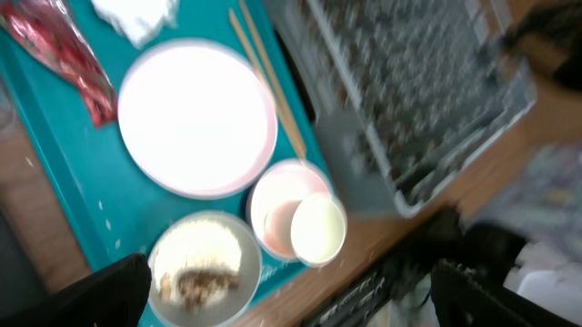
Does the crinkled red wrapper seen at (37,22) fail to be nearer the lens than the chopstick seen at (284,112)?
No
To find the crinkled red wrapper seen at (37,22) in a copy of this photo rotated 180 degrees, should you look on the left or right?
Right
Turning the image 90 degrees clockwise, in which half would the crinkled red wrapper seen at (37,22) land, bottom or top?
Top
